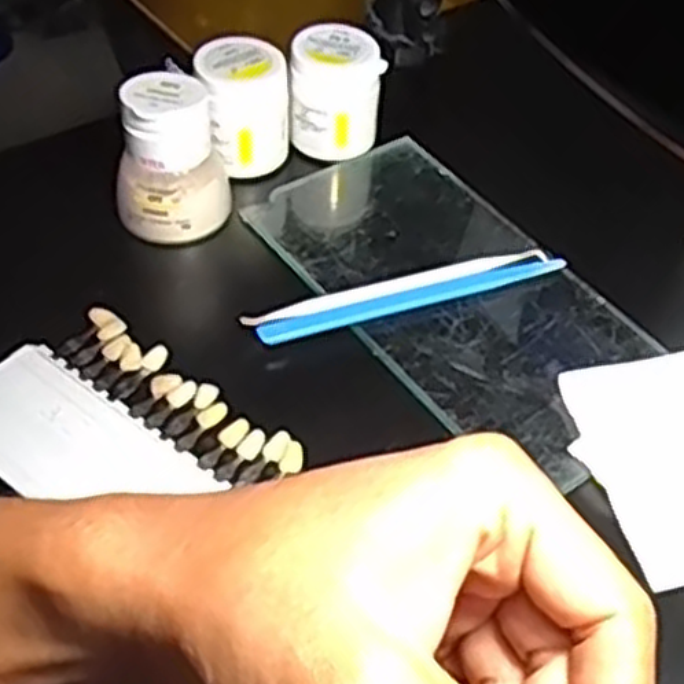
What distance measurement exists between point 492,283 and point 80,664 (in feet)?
0.820

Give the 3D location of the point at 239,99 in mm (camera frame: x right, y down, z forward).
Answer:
(-47, -111, 456)

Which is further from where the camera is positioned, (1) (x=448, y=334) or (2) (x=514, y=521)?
(1) (x=448, y=334)

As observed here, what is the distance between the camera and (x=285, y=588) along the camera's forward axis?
8.31 inches

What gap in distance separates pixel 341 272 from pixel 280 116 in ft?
0.289

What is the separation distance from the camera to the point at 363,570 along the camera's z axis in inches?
8.52

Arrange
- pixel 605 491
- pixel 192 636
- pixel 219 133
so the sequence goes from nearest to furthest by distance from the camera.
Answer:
1. pixel 192 636
2. pixel 605 491
3. pixel 219 133

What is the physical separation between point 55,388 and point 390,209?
174 millimetres

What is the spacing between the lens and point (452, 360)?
40.8 cm

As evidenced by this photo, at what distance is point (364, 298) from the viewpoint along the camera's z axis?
42.1 centimetres

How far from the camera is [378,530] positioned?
0.725 ft

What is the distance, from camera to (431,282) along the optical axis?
43.0cm

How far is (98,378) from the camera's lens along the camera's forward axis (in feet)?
1.294

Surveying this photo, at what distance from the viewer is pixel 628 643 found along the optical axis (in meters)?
0.215

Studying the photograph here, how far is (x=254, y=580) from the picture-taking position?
21.3 cm

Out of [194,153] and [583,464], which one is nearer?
[583,464]

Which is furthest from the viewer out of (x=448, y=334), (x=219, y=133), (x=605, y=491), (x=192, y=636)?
(x=219, y=133)

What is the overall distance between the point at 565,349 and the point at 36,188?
264 millimetres

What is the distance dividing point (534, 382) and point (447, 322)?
0.046 metres

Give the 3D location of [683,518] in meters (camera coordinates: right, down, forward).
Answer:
(0.125, 0.065, 0.362)

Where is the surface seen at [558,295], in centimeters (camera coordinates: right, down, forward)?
(9.5, -2.0, 43.3)

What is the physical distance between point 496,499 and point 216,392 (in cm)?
18.4

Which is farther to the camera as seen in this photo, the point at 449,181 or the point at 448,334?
the point at 449,181
